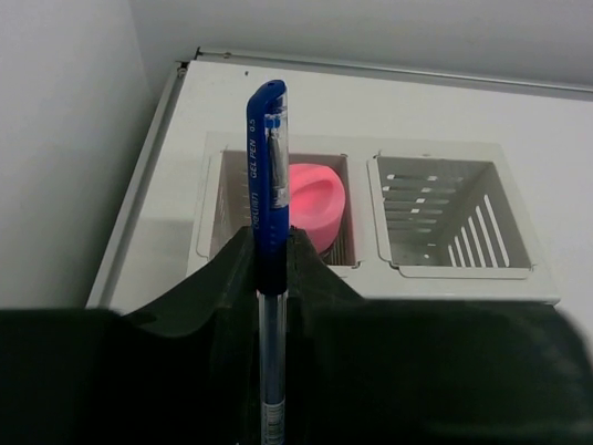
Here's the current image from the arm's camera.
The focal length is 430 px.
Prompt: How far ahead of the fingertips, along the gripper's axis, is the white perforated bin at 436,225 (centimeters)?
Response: 10.5 centimeters

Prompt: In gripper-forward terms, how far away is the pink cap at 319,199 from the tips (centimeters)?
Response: 5.2 centimeters

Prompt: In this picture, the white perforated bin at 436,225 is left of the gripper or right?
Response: right

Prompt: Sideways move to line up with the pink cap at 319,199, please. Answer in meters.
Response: right by 0.022 meters

